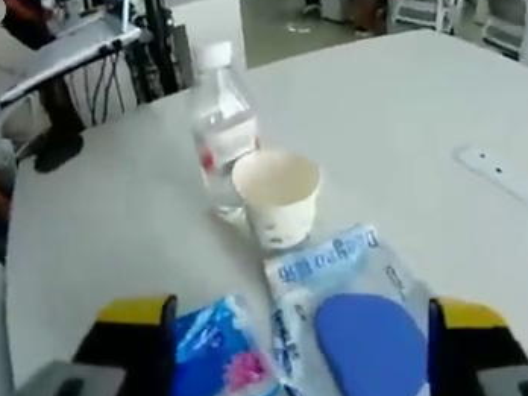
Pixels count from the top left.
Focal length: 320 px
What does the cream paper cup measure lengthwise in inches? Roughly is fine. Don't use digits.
three inches
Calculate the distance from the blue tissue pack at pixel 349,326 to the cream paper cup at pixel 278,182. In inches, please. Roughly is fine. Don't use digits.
five inches
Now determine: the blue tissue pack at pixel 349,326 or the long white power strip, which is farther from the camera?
the long white power strip
